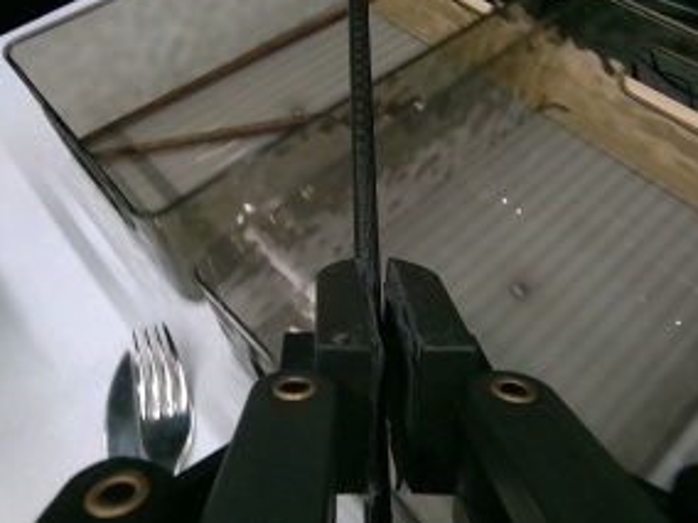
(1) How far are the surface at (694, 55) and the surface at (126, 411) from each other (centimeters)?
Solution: 32.1
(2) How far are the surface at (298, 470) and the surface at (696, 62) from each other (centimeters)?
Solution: 30.5
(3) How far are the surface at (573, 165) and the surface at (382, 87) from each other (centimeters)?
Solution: 13.6
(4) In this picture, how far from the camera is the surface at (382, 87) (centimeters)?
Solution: 25.1
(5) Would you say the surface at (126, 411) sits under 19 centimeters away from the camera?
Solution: no
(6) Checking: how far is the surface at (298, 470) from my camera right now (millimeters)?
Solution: 54
